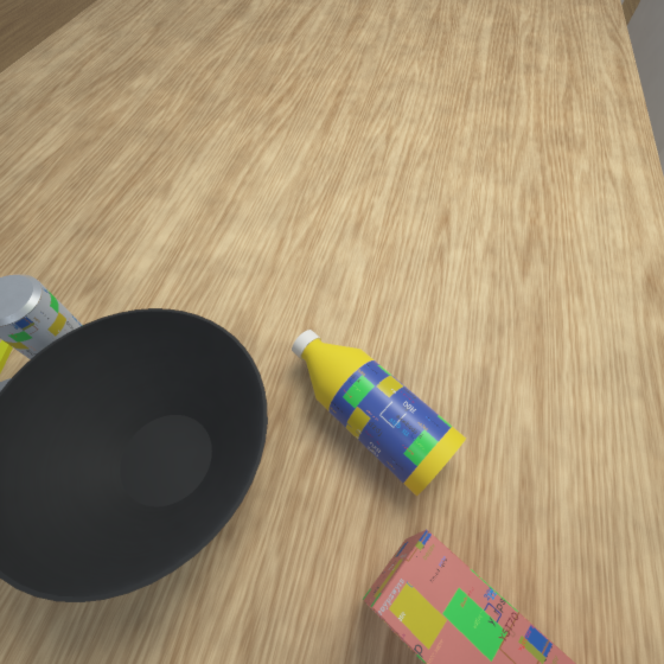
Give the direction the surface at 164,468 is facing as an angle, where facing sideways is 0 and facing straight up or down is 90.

Around 90 deg

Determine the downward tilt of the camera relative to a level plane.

Around 59 deg

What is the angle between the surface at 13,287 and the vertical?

Around 90 deg

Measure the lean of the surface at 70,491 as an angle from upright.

Around 40 deg

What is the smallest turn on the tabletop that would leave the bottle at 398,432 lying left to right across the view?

Around 45 deg

